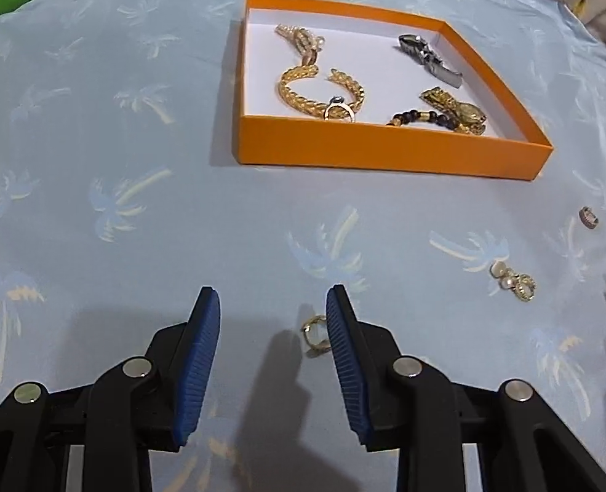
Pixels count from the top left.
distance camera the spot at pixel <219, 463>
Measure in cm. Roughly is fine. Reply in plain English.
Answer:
Roughly 12 cm from the viewpoint.
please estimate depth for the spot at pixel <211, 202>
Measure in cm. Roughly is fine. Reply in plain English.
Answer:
18 cm or so.
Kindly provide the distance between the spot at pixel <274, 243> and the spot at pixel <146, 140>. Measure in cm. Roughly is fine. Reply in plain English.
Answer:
Estimated: 10 cm.
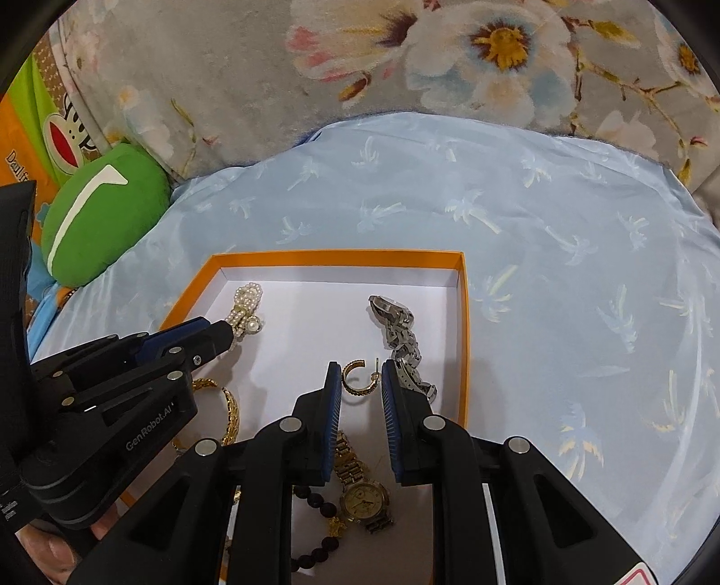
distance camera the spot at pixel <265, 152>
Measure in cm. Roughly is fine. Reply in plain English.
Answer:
Roughly 39 cm from the viewpoint.
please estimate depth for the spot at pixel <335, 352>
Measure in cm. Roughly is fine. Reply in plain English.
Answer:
17 cm or so.
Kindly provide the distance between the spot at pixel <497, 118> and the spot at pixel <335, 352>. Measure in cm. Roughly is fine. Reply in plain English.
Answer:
Estimated: 34 cm.
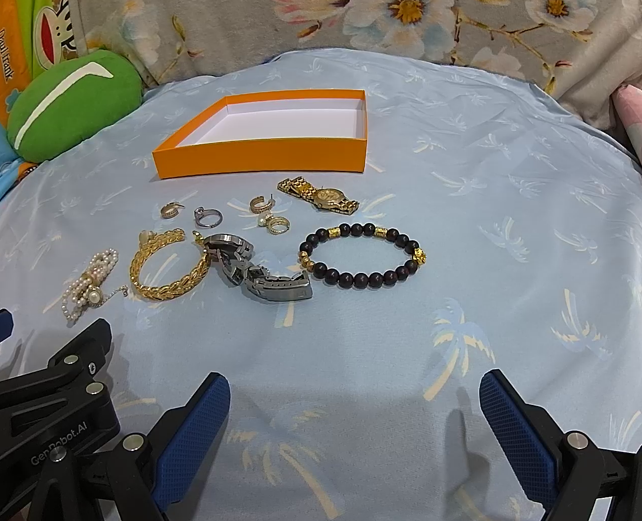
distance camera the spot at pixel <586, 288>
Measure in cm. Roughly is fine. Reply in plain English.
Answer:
Roughly 16 cm from the viewpoint.
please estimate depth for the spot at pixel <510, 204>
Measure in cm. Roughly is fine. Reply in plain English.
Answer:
24 cm or so.
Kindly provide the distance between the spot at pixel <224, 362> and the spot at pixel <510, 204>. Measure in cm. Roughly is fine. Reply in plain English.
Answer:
Estimated: 25 cm.
